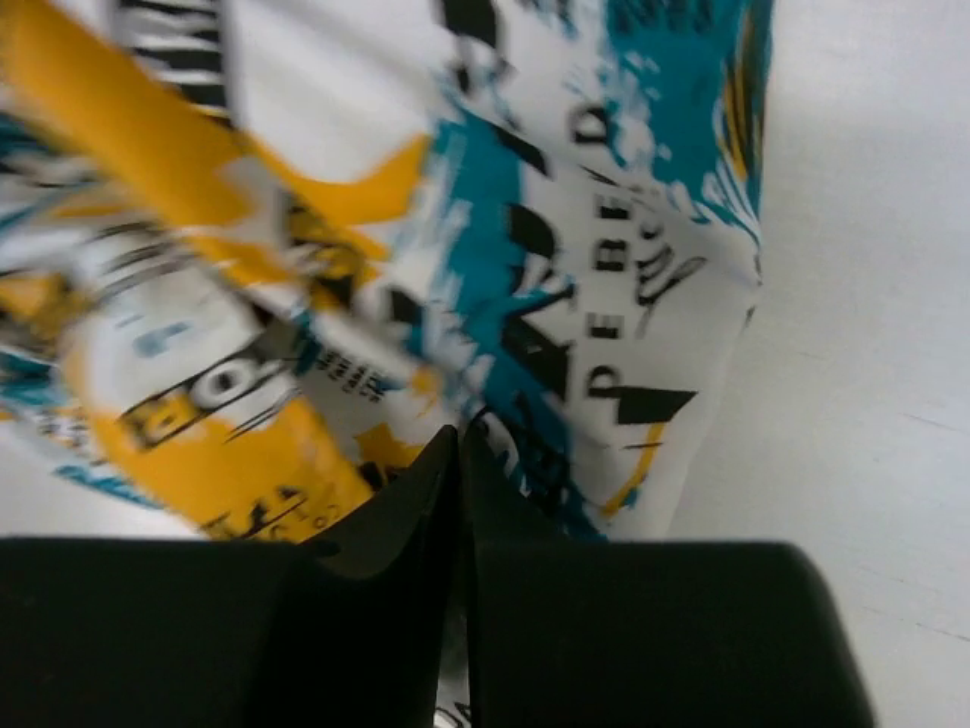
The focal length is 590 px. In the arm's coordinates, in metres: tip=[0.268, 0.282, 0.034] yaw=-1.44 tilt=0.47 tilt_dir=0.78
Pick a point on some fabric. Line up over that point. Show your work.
Fabric: pixel (416, 216)
Where the gripper would land: (484, 400)
Error right in the image: about -0.010 m
Error up in the image: about 0.056 m
Image right, in the arm's axes = (cos(yaw), sin(yaw)) = (cos(-1.44), sin(-1.44)) = (0.130, -0.991)
Image up, in the arm's axes = (-sin(yaw), cos(yaw)) = (0.991, 0.130)
Move = error right * image right + error up * image up = -0.010 * (0.130, -0.991) + 0.056 * (0.991, 0.130) = (0.054, 0.017) m
New position = tip + move = (0.268, 0.282) + (0.054, 0.017) = (0.322, 0.299) m
Length of the move = sqrt(0.054^2 + 0.017^2) = 0.057 m
Already lined up (within 0.02 m)? 0.057 >= 0.02, so no
